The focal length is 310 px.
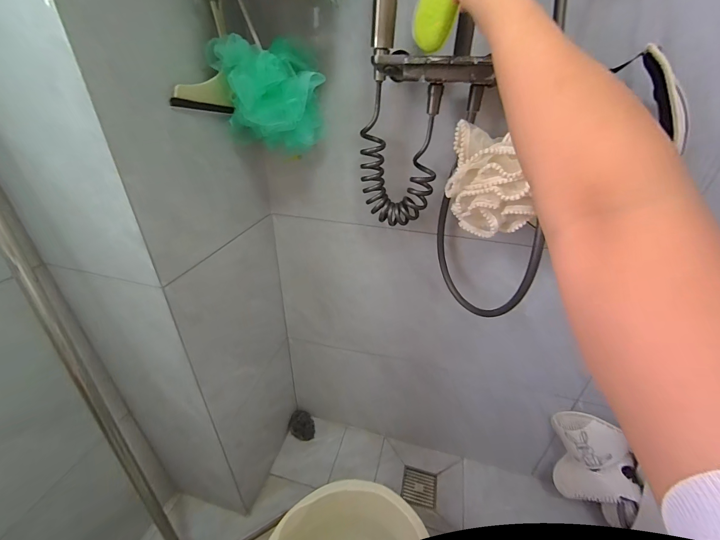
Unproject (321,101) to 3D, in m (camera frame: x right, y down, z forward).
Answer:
(-0.074, -0.323, 0.589)

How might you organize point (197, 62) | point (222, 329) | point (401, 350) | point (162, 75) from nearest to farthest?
point (162, 75), point (197, 62), point (222, 329), point (401, 350)

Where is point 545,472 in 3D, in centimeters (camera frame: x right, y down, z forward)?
(56.6, 61.9, 93.6)

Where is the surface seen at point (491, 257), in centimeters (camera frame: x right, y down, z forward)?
(28.2, -2.7, 65.6)

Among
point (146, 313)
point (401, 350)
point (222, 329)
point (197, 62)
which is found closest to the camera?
point (197, 62)

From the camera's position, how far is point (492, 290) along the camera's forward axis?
2.182 ft

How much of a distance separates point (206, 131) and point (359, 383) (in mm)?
829

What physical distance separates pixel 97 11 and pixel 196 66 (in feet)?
0.44

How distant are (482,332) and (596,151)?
0.64 metres

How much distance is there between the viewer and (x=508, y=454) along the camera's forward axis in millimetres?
997

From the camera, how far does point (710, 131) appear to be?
474mm

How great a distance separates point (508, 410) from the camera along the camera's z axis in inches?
35.72

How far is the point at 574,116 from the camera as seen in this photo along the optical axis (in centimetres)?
20.6

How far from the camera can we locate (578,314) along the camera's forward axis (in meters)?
0.21

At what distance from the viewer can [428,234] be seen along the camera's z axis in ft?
2.12

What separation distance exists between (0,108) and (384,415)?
110.0 cm

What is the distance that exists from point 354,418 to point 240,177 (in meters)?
0.90

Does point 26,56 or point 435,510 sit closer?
point 26,56

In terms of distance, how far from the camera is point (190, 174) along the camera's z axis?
48.1 cm

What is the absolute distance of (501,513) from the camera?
2.974 ft

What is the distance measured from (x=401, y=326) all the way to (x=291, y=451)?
0.66 metres

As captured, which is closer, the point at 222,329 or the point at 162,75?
the point at 162,75

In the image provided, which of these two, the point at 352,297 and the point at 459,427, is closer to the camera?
the point at 352,297
